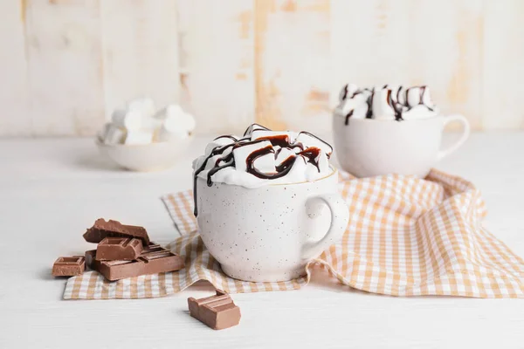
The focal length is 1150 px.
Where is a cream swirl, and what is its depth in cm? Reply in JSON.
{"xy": [263, 159], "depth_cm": 83.4}
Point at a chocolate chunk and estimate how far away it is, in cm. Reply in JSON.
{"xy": [138, 265], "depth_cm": 86.7}
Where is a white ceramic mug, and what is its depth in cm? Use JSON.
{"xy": [270, 225], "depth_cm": 83.7}
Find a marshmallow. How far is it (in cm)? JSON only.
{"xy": [175, 124], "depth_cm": 124.7}
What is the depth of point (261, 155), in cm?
83.3
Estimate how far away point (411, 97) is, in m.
1.11
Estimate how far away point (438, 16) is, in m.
1.50
